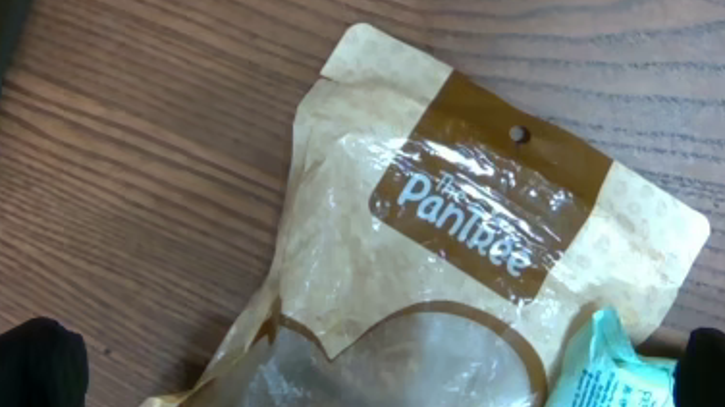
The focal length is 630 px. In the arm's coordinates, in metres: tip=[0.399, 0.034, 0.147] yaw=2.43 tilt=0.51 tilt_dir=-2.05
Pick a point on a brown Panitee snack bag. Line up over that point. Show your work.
Brown Panitee snack bag: pixel (469, 230)
Going straight down, the gripper lands at: (418, 244)
Offset right in the image ≈ 0.018 m
Offset up in the image ≈ 0.005 m
Image right, in the arm's axes = (cos(yaw), sin(yaw)) = (cos(2.43), sin(2.43)) = (-0.757, 0.653)
Image up, in the arm's axes = (-sin(yaw), cos(yaw)) = (-0.653, -0.757)
Move = offset right × image right + offset up × image up = 0.018 × (-0.757, 0.653) + 0.005 × (-0.653, -0.757) = (-0.017, 0.008) m
New position = tip + move = (0.399, 0.034) + (-0.017, 0.008) = (0.382, 0.042) m
Distance to move = √((-0.017)² + 0.008²) = 0.019 m
Lined up already (within 0.02 m)? 0.019 < 0.02, so yes
